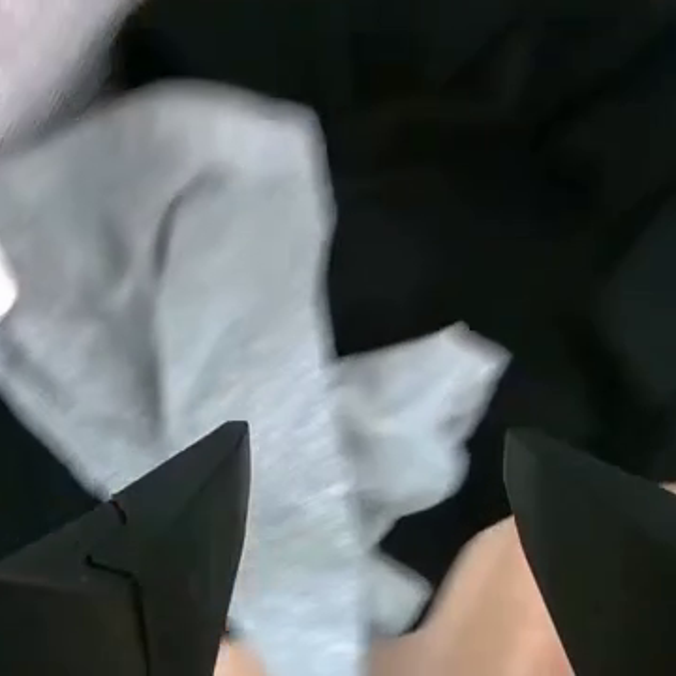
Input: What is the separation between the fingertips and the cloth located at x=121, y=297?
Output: 10.8 cm
